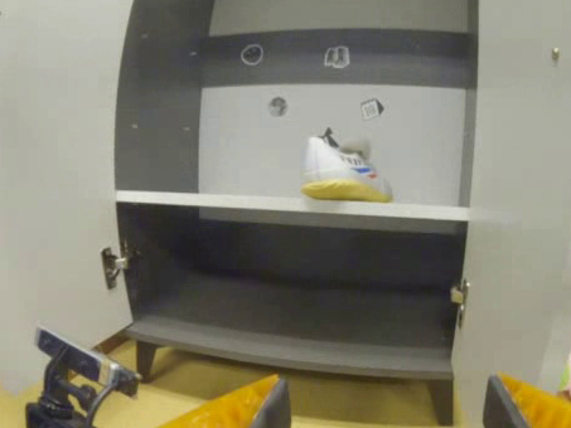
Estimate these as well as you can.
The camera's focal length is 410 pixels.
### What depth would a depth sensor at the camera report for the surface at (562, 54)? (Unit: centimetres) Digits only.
15.9

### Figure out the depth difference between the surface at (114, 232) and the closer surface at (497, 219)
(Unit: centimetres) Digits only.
23.8

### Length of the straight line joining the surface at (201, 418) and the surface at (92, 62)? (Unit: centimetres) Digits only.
49.7

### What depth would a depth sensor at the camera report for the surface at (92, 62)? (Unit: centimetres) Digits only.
44.4

